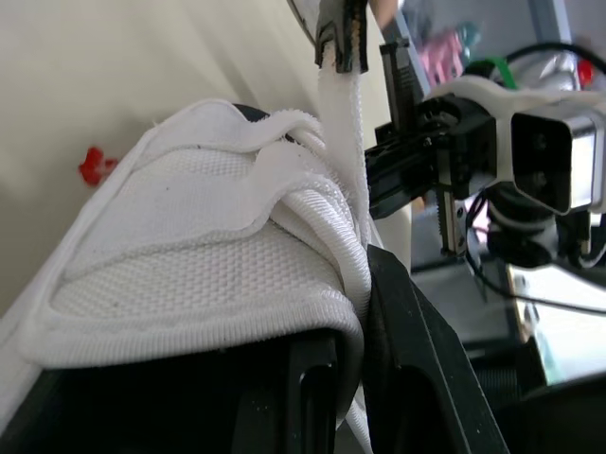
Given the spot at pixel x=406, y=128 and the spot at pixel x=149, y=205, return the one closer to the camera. spot at pixel x=149, y=205
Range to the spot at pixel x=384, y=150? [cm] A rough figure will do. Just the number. 18
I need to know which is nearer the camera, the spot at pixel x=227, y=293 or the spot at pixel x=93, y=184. spot at pixel x=227, y=293
